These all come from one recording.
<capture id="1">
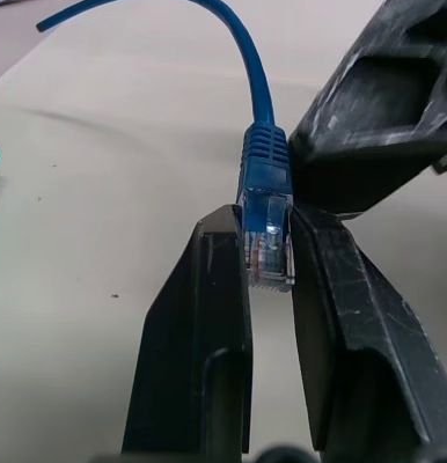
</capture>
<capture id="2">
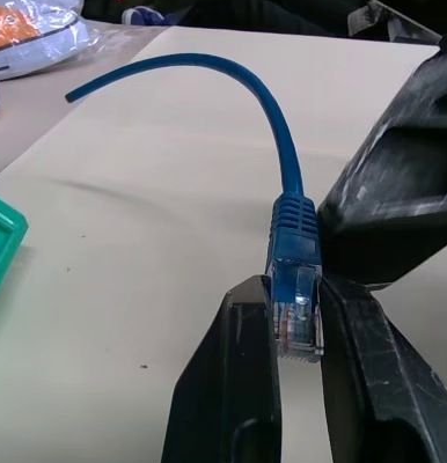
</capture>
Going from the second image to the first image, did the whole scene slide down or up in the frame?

Up.

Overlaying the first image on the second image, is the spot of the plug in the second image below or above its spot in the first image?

Below.

